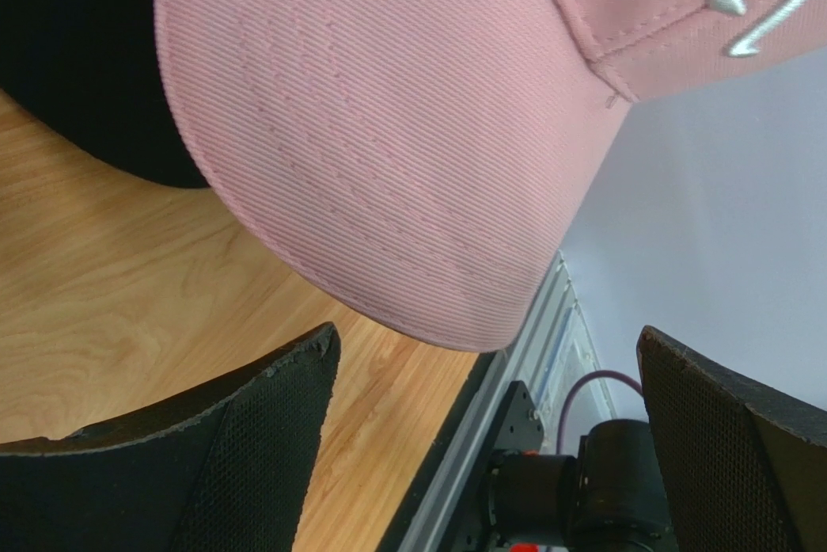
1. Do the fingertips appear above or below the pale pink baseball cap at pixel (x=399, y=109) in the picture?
below
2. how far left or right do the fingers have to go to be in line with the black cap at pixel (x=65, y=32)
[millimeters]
152 millimeters left
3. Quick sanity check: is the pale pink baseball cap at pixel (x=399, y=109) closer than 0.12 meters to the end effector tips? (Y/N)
Y
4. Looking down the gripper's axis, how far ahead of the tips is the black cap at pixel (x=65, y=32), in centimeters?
approx. 10.0 centimeters
